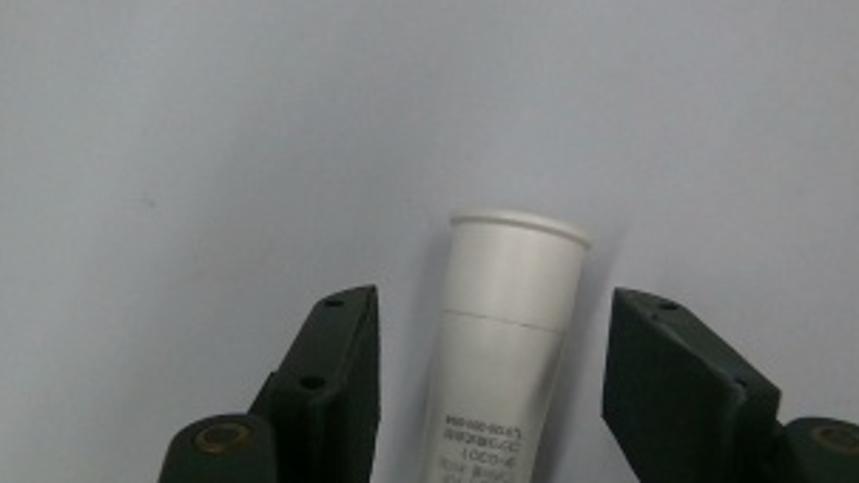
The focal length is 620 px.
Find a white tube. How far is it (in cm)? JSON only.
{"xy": [490, 461], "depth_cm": 10.7}
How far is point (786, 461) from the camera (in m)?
0.07
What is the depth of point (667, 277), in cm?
13.2
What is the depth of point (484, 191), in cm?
13.4
